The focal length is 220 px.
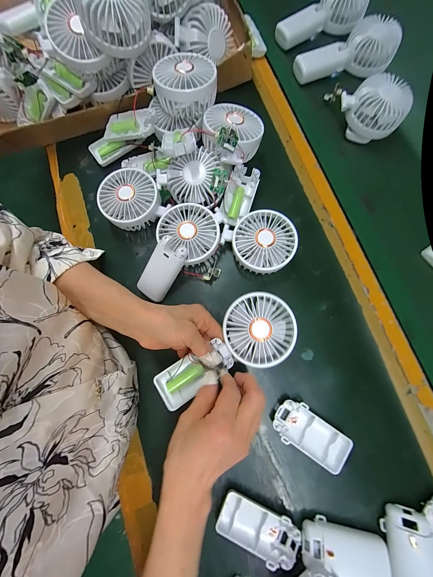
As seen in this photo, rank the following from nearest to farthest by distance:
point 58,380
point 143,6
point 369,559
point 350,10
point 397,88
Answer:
point 58,380, point 369,559, point 143,6, point 397,88, point 350,10

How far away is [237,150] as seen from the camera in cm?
30.1

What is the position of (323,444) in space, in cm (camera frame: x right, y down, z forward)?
(13.5, 19.8, 27.7)

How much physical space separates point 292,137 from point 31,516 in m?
0.54

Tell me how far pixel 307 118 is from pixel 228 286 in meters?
0.37

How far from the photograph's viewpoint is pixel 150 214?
0.32 meters

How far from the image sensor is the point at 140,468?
0.28m

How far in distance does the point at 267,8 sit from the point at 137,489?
4.238ft

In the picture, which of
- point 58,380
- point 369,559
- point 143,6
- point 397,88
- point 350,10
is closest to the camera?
point 58,380

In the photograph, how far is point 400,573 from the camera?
0.26 metres

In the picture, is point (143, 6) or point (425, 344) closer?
point (143, 6)

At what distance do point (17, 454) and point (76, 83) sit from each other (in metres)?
0.49

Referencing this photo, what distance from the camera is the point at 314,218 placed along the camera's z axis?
0.34 metres

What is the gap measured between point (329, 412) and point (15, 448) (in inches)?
13.04

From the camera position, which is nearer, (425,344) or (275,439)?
(275,439)

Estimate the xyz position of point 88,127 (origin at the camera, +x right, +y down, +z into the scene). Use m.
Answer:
(-0.215, -0.270, 0.368)

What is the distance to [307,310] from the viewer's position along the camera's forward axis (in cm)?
31.7

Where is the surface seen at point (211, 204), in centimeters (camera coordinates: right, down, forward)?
(-0.8, -13.2, 34.3)

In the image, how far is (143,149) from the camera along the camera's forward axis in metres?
0.36

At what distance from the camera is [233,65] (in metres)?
0.36

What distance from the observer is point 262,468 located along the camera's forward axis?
0.921ft

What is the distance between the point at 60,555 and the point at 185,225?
1.076 feet

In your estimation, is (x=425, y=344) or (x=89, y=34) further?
(x=425, y=344)
